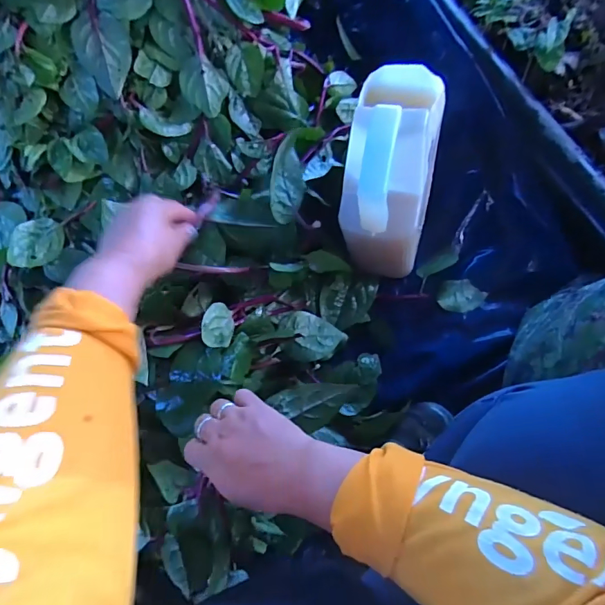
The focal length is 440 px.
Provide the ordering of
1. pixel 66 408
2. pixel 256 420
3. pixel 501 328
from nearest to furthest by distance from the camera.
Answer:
pixel 66 408 < pixel 256 420 < pixel 501 328

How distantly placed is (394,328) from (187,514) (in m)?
0.384

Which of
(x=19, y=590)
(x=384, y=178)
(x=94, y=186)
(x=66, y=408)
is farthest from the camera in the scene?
(x=94, y=186)

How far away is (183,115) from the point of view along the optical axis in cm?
59.2

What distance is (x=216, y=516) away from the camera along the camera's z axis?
45.2 cm

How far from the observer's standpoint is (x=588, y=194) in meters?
0.612

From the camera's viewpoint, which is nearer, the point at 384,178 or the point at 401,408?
the point at 384,178

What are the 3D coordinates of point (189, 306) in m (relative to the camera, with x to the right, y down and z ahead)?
(-0.151, 0.005, 0.582)

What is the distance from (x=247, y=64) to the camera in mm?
573

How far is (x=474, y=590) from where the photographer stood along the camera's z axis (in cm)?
26.9

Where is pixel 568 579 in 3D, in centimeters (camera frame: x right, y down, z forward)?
(14.9, 15.5, 24.4)

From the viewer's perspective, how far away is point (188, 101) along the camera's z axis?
22.74 inches

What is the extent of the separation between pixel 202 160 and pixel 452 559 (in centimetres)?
54.8

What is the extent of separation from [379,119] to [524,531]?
38.1cm

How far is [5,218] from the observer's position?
1.903ft

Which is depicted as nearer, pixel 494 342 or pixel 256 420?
pixel 256 420

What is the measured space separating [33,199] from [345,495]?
554 millimetres

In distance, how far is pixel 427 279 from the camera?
0.663m

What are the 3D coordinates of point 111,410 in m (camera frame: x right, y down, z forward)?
(-0.134, 0.076, 0.306)

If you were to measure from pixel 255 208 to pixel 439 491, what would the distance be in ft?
1.381

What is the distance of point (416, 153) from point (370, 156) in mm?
79

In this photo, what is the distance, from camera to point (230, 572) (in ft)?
1.474

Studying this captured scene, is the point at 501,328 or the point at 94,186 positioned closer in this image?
the point at 94,186
